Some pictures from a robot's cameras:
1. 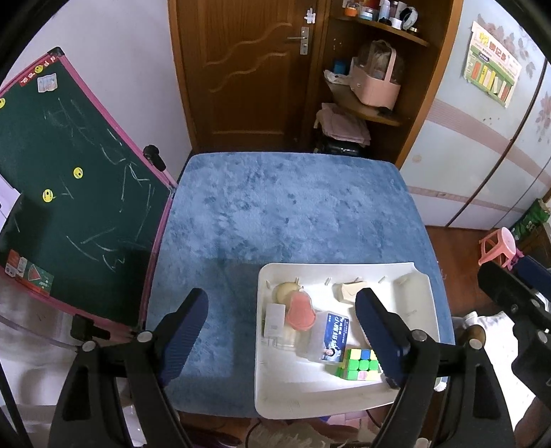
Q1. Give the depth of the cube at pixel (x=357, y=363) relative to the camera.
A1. 0.270 meters

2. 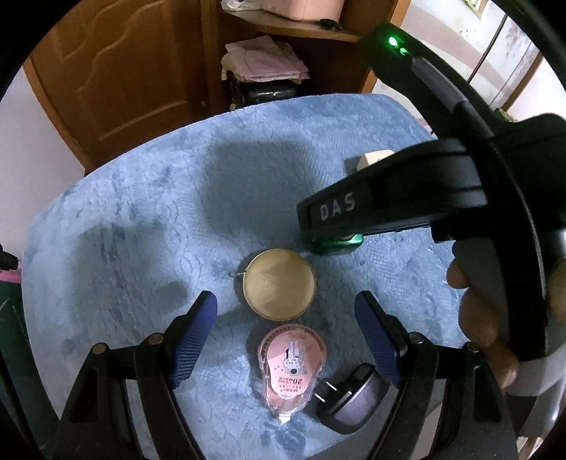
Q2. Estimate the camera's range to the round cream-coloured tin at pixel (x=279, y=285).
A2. 0.151 meters

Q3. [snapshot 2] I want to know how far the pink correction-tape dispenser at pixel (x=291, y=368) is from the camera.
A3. 0.128 meters

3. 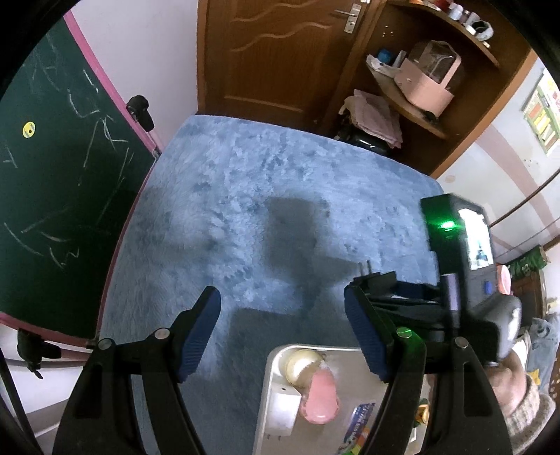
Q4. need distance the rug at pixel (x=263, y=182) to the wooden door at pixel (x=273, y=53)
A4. 1.028 meters

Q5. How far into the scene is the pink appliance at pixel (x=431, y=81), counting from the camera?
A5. 0.467 meters

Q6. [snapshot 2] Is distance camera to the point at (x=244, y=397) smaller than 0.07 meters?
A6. No

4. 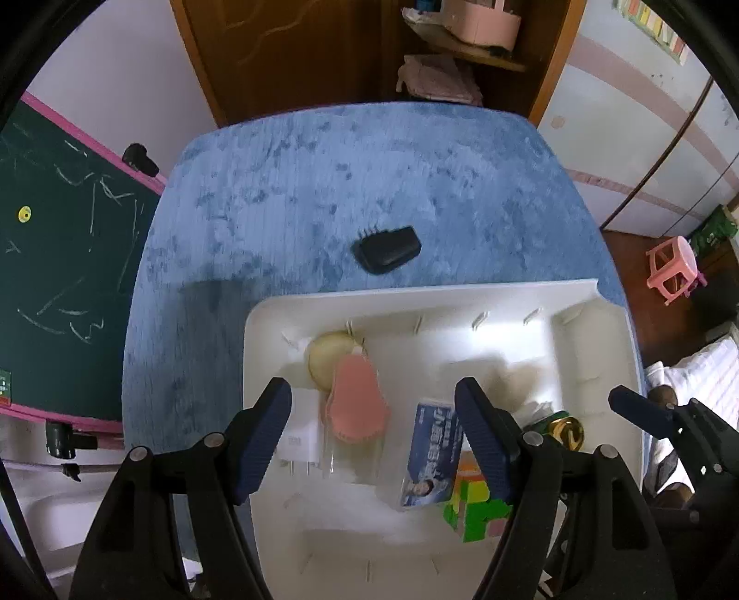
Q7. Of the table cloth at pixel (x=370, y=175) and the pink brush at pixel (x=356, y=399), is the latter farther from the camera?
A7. No

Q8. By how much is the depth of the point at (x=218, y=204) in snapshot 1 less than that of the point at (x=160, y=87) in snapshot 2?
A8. 0.233 meters

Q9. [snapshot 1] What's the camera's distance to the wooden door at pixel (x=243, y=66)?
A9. 1.061 meters

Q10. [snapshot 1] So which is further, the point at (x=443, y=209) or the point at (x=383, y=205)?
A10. The point at (x=443, y=209)

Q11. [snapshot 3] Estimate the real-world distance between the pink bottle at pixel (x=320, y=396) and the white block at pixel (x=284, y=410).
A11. 0.045 meters

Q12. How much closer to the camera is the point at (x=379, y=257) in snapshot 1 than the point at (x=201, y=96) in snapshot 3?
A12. 0.678 meters

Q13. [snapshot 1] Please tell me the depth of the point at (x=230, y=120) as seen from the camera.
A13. 1.386 meters

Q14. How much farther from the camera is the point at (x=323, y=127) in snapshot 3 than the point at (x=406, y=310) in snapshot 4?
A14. 1.035 meters

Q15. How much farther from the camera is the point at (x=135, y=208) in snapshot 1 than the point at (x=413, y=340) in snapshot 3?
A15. 0.463 meters

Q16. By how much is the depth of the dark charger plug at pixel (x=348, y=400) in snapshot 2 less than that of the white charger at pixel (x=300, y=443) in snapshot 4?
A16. 0.062 meters

